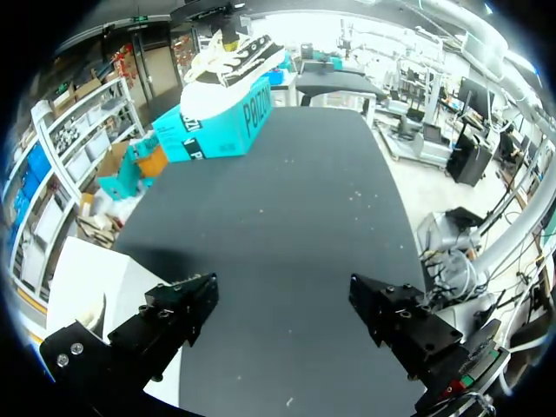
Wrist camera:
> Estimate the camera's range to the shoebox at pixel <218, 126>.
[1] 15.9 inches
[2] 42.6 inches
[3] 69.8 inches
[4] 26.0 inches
1
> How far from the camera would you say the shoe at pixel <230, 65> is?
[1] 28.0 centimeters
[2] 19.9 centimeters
2
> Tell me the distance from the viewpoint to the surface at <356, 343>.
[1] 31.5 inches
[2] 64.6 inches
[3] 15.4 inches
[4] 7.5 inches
4
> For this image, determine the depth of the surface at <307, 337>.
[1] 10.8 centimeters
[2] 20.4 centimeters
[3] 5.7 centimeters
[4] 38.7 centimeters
2
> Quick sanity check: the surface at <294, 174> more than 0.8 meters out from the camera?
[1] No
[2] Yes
1
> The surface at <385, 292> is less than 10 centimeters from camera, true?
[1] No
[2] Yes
2
